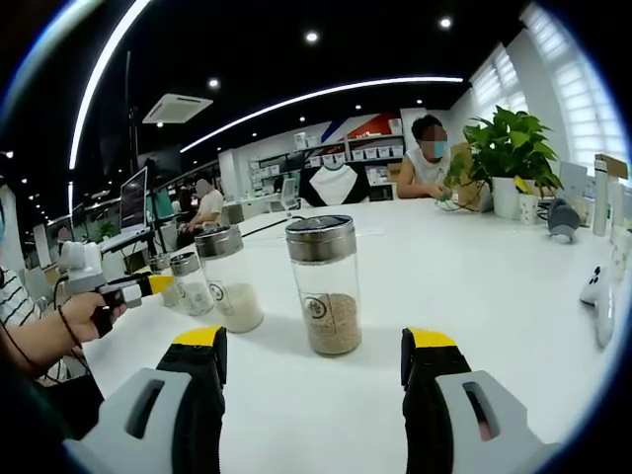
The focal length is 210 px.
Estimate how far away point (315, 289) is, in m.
0.15
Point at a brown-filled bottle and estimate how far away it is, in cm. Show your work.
Location: (325, 284)
Endpoints: (297, 289), (357, 281)
Size in pixels = √((357 − 297)² + (289 − 281)²) = 61 px
Physical size ≈ 4.8 cm
Distance = focal length × physical size / size in pixels = 210 × 4.8 / 61 = 16.5 cm
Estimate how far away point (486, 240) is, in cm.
33.7
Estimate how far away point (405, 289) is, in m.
0.26
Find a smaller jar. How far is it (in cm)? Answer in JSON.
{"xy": [187, 282], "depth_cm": 24.8}
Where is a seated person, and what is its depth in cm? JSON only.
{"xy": [425, 158], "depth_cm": 95.8}
